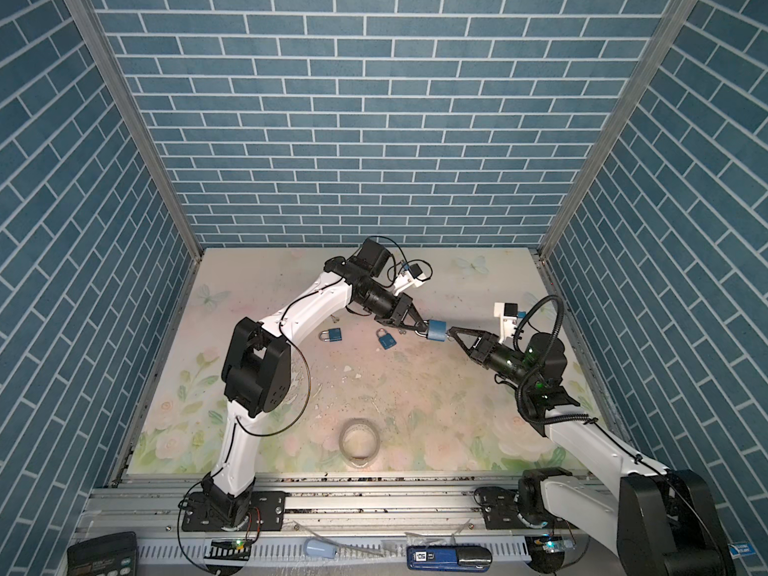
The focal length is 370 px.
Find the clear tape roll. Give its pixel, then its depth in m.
(359, 440), 0.848 m
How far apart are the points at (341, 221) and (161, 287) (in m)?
0.57
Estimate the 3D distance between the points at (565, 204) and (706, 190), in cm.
43.9
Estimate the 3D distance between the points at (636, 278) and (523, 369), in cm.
41.4
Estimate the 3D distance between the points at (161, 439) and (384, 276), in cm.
64.2
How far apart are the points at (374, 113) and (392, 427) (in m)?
0.77
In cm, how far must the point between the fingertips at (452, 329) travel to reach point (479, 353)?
10.3
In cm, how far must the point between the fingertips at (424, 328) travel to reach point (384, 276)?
14.6
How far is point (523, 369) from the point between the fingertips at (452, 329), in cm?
16.7
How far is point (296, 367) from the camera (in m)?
0.97
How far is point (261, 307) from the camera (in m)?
1.09
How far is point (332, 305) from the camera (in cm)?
63.9
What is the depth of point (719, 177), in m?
0.67
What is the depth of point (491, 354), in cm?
73.8
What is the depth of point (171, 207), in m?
1.11
